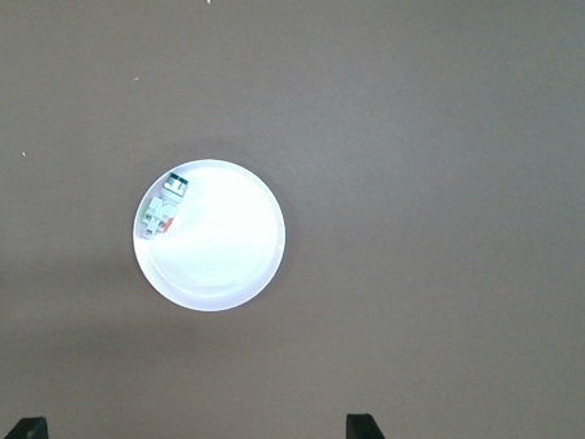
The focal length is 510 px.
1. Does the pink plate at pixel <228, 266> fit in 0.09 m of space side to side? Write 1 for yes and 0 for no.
0
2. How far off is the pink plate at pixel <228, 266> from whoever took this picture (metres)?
0.629 m
